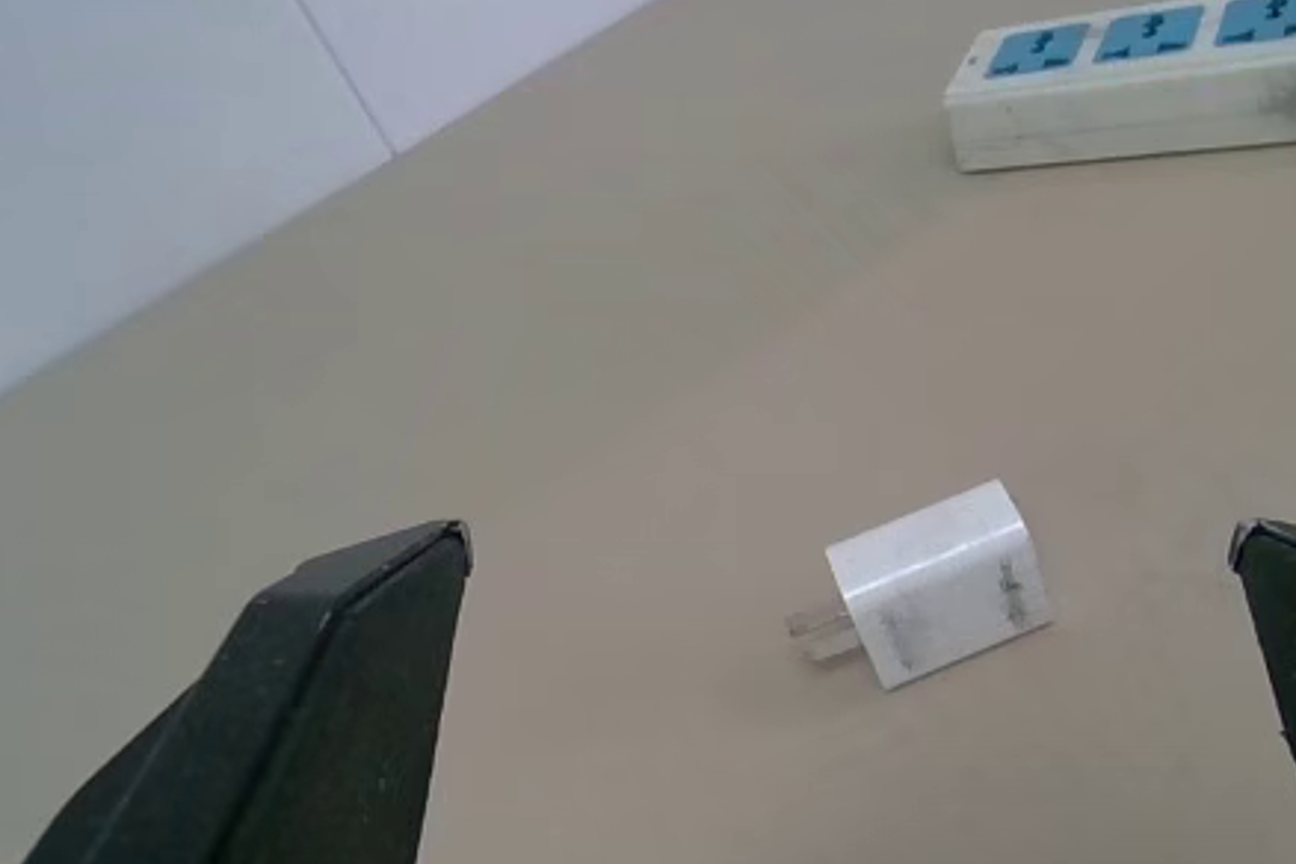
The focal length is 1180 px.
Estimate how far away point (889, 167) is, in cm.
45.4
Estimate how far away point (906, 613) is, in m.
0.253
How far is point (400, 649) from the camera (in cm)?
8.5
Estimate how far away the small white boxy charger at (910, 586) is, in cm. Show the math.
Real size ≈ 3.5 cm
Endpoints: (885, 523), (943, 666)
Size in pixels = √((943 - 885)² + (666 - 523)²) = 154 px
Depth = focal length × real size / size in pixels = 1180 × 3.5 / 154 = 26.8 cm
